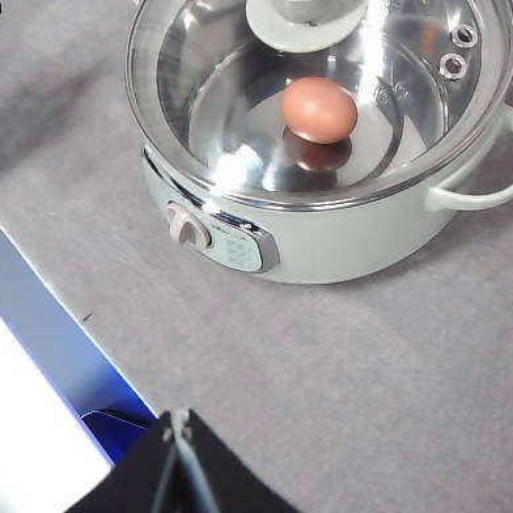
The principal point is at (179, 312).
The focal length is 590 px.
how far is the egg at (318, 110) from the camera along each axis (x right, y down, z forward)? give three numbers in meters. (0.099, -0.144, 0.421)
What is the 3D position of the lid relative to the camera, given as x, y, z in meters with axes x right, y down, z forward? (0.174, -0.174, 0.418)
